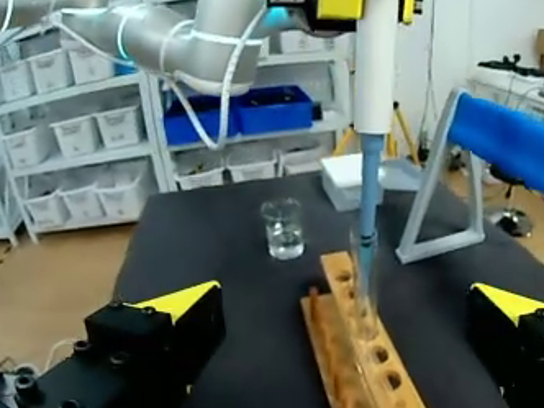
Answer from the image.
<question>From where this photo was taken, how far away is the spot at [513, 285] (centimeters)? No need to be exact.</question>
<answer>41 cm.</answer>
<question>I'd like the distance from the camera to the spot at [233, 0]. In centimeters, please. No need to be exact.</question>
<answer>37 cm.</answer>
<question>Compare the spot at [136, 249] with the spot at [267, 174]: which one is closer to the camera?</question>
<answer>The spot at [136, 249].</answer>
